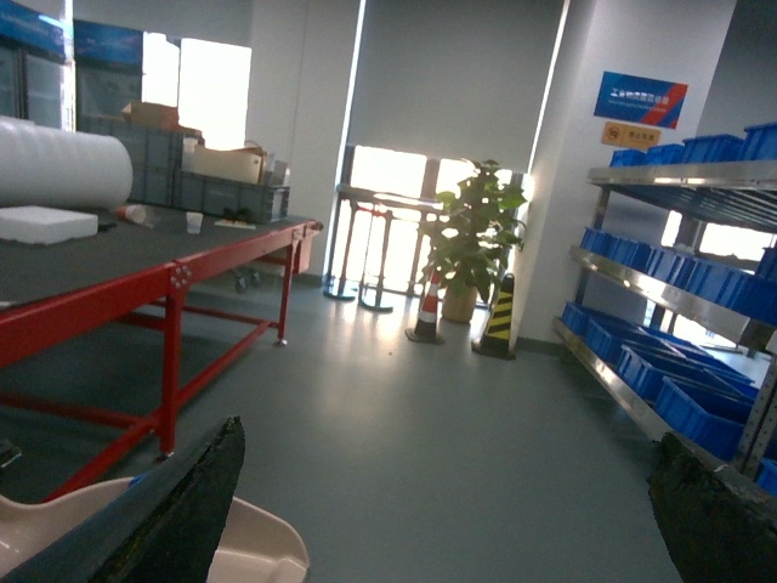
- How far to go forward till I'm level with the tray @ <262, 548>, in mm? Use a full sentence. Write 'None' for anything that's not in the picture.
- The fingertips would come level with the tray @ <262, 548> after a forward move of 152 millimeters.
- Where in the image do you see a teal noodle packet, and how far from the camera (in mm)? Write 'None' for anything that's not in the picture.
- None
